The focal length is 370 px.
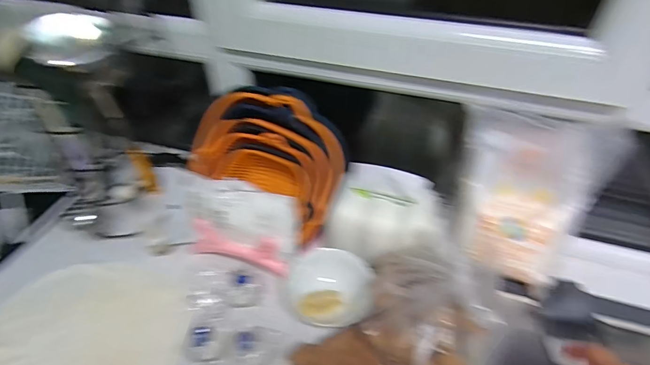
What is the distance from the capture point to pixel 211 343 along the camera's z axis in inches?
20.26

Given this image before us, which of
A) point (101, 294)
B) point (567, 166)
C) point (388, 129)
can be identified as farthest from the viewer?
point (388, 129)

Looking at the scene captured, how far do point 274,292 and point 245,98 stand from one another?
0.315 meters

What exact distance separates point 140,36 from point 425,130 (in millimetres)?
515

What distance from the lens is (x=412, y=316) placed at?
0.452 metres

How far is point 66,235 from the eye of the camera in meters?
0.666

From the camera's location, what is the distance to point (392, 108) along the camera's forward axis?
0.726 metres

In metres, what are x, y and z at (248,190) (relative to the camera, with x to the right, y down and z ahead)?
(-0.111, 0.012, 0.535)

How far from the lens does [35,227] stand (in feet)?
2.202

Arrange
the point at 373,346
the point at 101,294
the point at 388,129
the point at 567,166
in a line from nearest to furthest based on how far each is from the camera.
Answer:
1. the point at 373,346
2. the point at 567,166
3. the point at 101,294
4. the point at 388,129

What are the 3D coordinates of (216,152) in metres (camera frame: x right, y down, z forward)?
(-0.182, -0.050, 0.615)

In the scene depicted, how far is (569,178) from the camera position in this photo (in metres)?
0.502

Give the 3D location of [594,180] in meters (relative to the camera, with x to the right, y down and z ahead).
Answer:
(0.363, -0.003, 0.494)

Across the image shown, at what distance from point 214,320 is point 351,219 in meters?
0.251

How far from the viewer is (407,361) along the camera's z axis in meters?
0.439

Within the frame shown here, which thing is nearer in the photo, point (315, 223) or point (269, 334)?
point (269, 334)

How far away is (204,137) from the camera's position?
0.612 metres

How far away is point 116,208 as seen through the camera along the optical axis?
26.14 inches

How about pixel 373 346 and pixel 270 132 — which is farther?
pixel 270 132

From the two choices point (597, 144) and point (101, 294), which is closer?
point (597, 144)

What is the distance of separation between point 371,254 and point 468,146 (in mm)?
214

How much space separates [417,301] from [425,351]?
59mm

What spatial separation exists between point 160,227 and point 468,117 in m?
0.525
